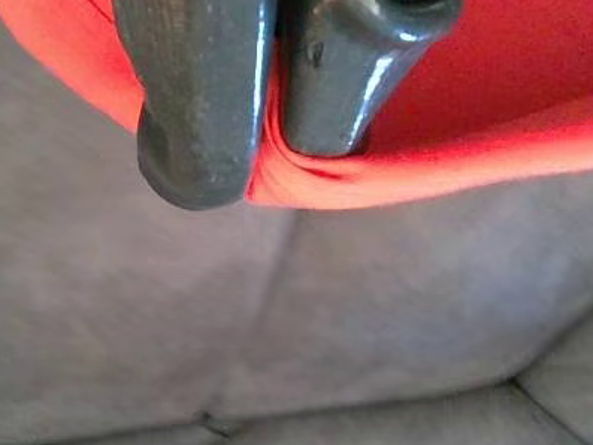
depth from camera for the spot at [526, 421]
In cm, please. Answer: 87.8 cm
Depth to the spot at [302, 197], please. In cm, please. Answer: 8.8 cm
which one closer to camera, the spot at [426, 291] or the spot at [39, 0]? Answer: the spot at [39, 0]
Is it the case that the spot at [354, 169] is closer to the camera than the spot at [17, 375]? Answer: yes
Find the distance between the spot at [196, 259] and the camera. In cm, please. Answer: 48.2 cm
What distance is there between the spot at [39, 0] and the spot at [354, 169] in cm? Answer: 5.4 cm
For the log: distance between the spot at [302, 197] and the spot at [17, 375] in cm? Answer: 51.2 cm
